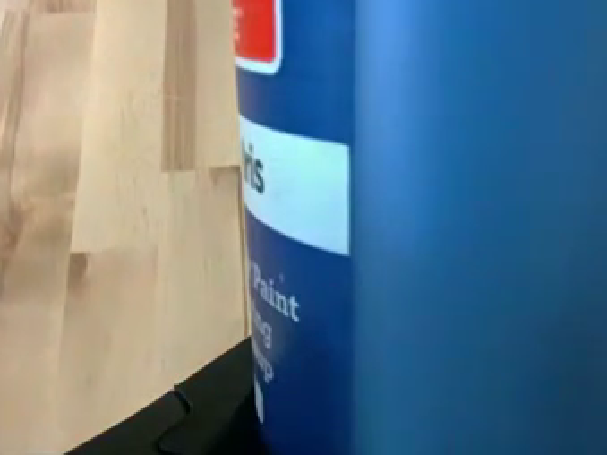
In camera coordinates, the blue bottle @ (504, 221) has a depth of 0.047m.
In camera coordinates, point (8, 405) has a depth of 0.269m.
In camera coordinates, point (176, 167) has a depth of 0.324m.
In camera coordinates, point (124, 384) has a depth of 0.270m.
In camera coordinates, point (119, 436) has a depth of 0.066m.
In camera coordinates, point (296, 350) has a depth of 0.060m.
